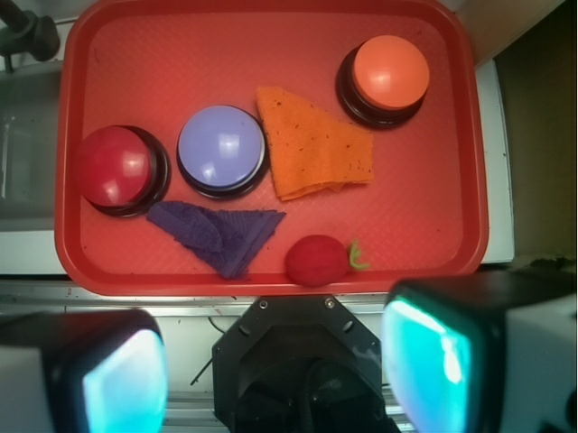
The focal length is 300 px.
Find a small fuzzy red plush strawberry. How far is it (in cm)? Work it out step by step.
Pixel: (317, 260)
Edge pixels: (284, 261), (349, 261)
Apparent size = 349 − 284 = 65 px
Real size ≈ 5.4 cm
Distance from the camera = focal length × real size ÷ apparent size = 300 × 5.4 ÷ 65 = 24.9 cm
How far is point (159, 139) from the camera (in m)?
0.283
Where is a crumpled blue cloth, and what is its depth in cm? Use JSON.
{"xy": [222, 231], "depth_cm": 26.8}
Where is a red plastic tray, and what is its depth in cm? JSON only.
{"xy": [271, 37], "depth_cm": 28.9}
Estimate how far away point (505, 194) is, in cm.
29.3
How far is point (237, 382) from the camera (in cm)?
26.1
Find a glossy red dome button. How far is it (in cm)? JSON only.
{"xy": [115, 169], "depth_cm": 24.8}
